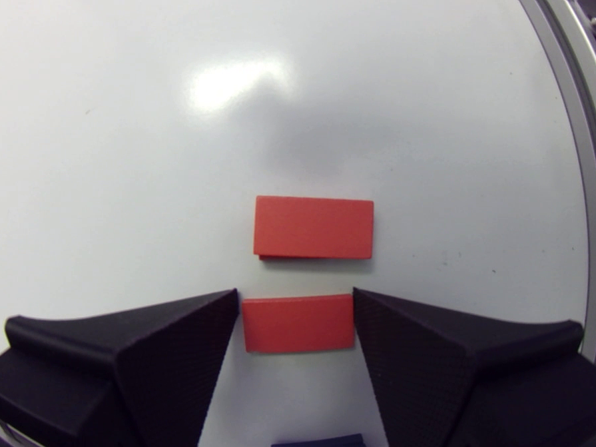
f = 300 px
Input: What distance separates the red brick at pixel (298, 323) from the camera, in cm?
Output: I'd estimate 11.4 cm.
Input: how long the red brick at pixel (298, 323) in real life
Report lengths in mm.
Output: 43 mm, roughly.
